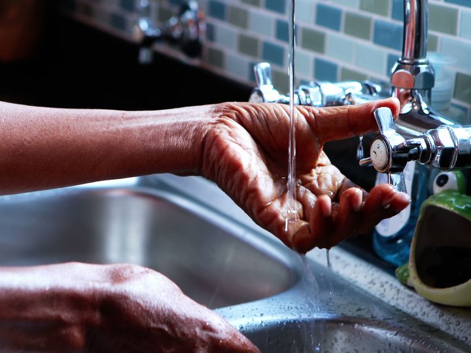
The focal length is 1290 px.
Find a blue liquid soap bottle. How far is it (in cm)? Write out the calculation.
Location: (403, 221)
Edges: (387, 261), (420, 165)
Apparent span = sqrt((420 - 387)^2 + (261 - 165)^2) = 102 px
Physical span ≈ 8.0 cm
Distance from the camera = focal length * physical span / apparent span = 1290 * 8.0 / 102 = 101.2 cm
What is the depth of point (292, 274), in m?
1.056
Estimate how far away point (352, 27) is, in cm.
112.4
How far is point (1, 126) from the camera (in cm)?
97.9
